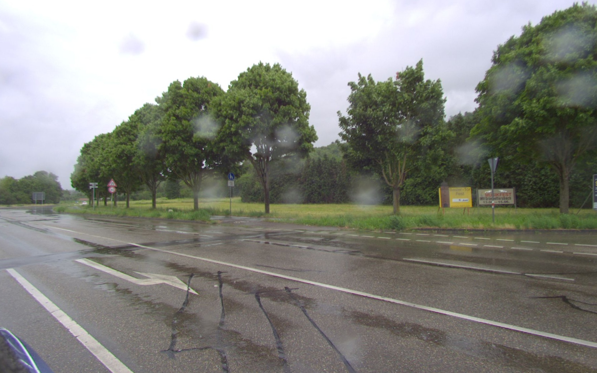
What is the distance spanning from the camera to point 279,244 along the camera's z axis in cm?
1060

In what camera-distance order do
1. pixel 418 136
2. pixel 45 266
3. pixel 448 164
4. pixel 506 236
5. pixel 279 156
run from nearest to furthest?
pixel 45 266, pixel 506 236, pixel 418 136, pixel 279 156, pixel 448 164

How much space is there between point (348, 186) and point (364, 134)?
3656 cm

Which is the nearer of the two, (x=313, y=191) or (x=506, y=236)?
(x=506, y=236)

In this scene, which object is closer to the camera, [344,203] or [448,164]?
[448,164]

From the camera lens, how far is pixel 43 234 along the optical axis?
13882 mm

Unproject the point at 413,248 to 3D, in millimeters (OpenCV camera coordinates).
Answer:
(5169, 2718, 15010)

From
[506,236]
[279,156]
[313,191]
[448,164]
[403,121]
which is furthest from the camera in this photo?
[313,191]

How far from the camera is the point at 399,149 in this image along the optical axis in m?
19.8

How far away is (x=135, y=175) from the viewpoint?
130ft

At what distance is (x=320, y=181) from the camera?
58994 mm

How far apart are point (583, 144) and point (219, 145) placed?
21751 millimetres

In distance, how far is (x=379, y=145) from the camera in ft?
65.5

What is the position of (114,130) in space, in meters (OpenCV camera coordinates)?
(-24.14, -7.19, 43.00)

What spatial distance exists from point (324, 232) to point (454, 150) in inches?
1371

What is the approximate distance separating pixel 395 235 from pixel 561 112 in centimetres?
1011

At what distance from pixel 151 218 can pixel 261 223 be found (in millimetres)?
9634

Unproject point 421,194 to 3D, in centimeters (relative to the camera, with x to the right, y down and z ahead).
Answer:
(1596, 101, 4332)

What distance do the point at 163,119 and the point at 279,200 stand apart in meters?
38.4

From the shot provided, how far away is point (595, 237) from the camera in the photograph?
1362cm

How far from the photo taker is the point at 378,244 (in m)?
15.6

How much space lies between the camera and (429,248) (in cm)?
1478
